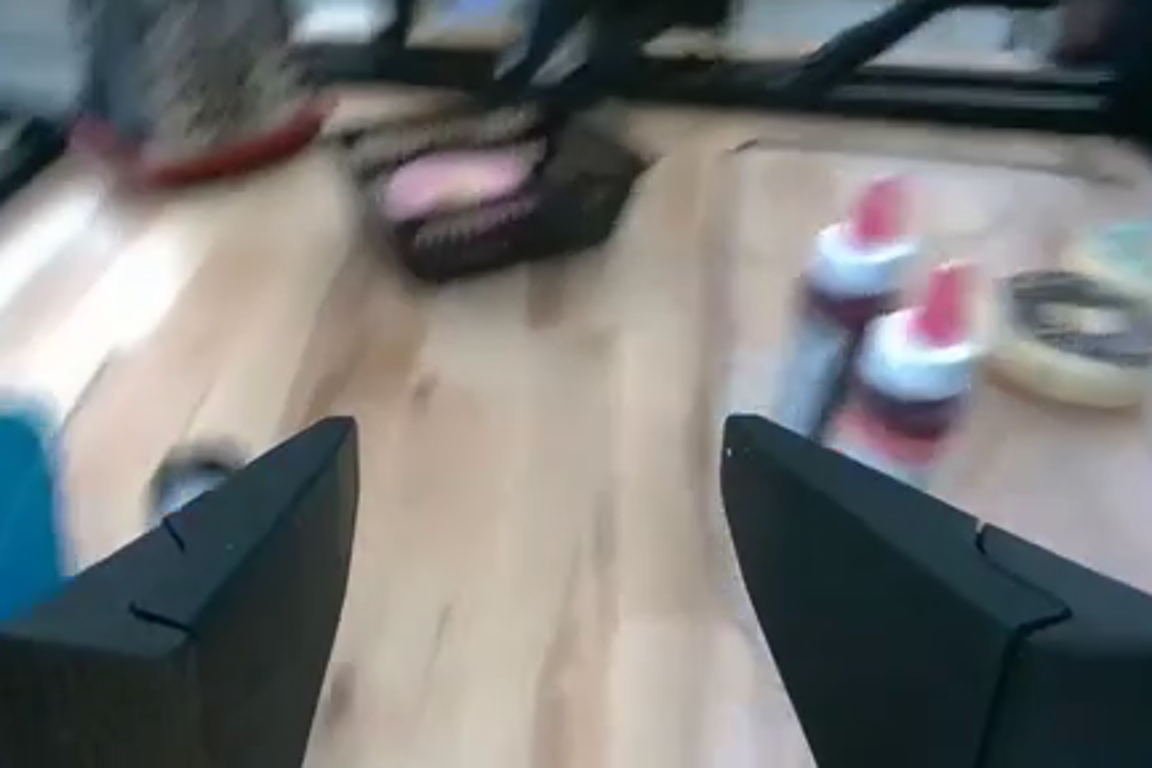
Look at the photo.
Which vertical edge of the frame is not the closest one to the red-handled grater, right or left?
Right

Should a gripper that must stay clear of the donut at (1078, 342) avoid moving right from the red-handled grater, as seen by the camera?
Yes

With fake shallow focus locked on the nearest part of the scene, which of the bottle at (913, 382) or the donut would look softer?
The donut

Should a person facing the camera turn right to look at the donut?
No

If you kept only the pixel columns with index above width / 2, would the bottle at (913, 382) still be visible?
Yes

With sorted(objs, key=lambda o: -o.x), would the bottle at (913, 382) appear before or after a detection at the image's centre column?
Before

